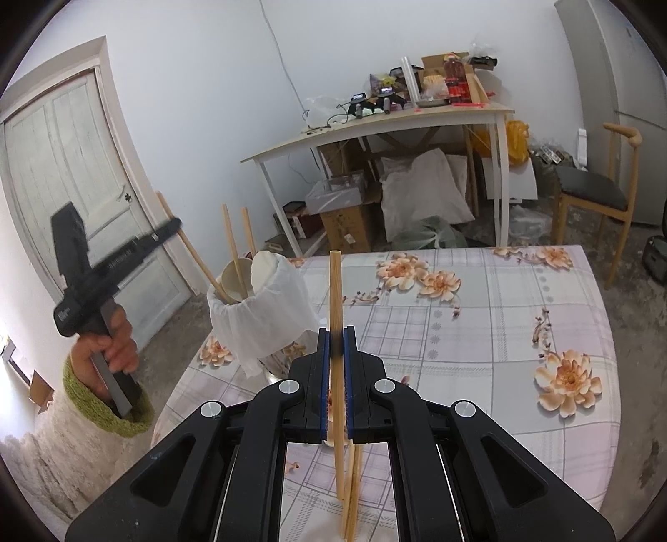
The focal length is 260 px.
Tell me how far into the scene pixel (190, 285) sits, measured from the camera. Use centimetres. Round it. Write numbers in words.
One hundred sixty-three centimetres.
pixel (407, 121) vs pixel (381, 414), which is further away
Pixel (407, 121).
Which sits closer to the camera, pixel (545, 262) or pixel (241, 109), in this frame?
Pixel (545, 262).
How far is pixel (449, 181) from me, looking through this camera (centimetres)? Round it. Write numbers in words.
One hundred twenty-nine centimetres.
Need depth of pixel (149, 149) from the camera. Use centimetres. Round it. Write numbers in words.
One hundred five centimetres.
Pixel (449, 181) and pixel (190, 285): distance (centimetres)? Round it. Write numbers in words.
One hundred eighty-four centimetres.
